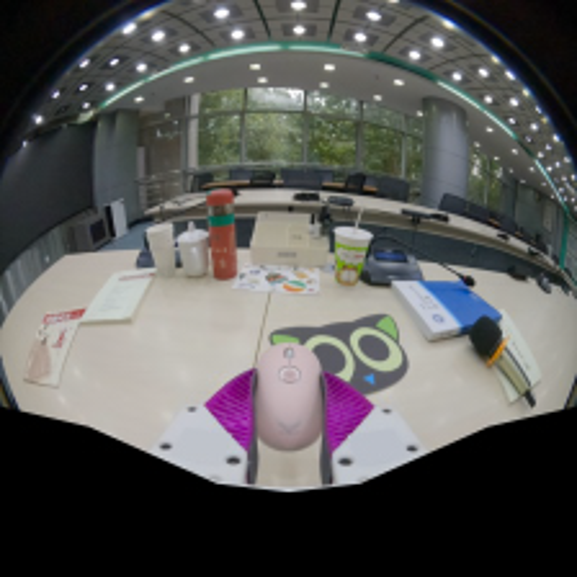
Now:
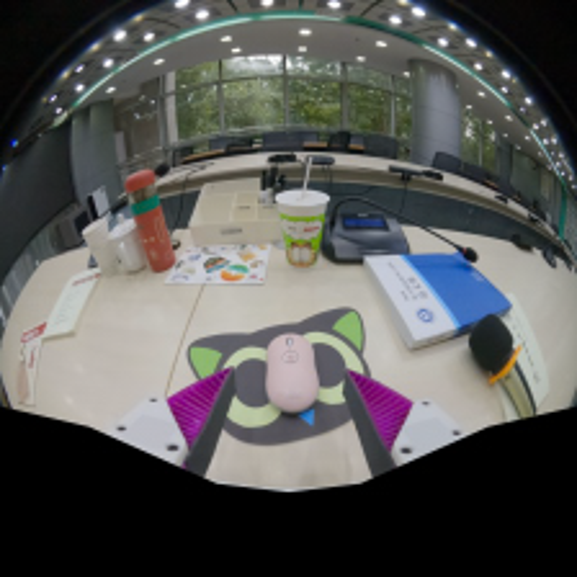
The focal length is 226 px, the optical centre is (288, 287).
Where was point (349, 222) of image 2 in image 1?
[379, 255]
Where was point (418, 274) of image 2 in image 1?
[431, 293]
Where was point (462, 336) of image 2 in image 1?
[464, 335]
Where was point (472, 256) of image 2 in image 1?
[471, 282]
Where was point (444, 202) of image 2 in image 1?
[449, 242]
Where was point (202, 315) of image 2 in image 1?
[275, 313]
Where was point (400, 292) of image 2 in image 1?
[419, 304]
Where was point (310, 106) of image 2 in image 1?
[324, 144]
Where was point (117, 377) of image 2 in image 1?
[197, 357]
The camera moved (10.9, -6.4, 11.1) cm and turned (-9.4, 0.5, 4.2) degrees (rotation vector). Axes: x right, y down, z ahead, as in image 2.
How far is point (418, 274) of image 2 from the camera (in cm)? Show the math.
Match in image 1: (431, 293)
Lens distortion: too large to triangulate
Depth: about 36.9 cm
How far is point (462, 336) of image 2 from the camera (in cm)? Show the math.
Match in image 1: (464, 335)
Lens distortion: too large to triangulate
Depth: about 28.4 cm
